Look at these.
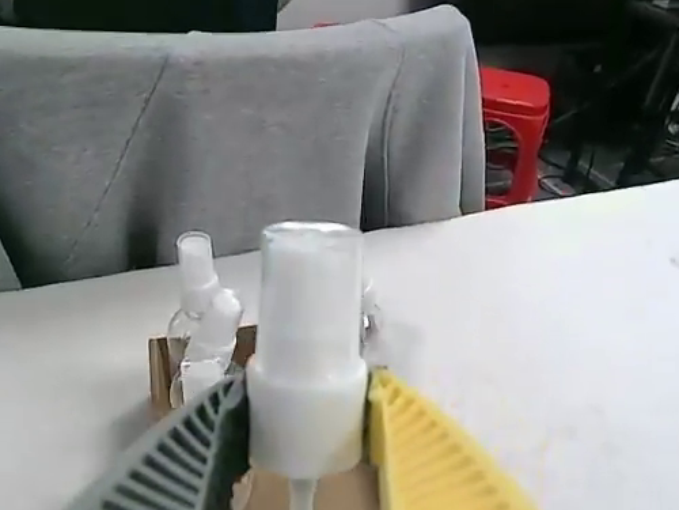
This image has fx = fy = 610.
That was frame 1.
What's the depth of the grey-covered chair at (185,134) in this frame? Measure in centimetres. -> 46.2 cm.
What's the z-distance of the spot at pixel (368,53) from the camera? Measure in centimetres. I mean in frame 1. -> 49.2 cm.
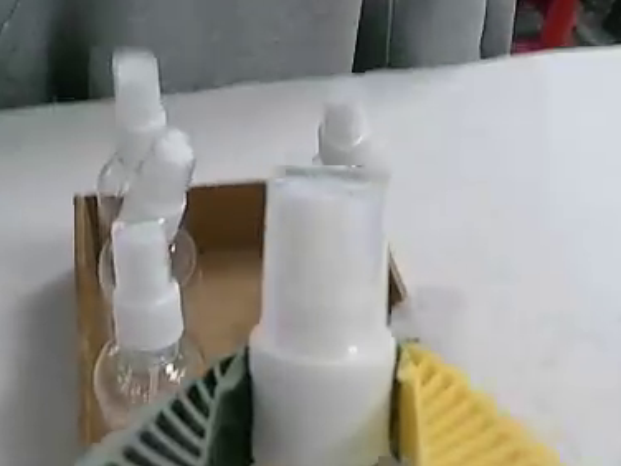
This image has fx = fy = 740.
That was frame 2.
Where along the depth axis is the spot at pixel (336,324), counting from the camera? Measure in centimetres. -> 11.3 cm.
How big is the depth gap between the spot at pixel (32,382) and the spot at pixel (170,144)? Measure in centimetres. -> 10.6 cm.
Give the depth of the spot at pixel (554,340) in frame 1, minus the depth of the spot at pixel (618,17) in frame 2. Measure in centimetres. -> -144.4 cm.
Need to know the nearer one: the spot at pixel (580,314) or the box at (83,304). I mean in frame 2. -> The box at (83,304).
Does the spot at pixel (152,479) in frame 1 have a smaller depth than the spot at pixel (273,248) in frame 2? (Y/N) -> Y.
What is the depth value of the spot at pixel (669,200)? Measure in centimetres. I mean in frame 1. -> 67.8 cm.
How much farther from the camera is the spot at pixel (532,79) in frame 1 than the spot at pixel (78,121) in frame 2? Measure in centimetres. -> 122.6 cm.
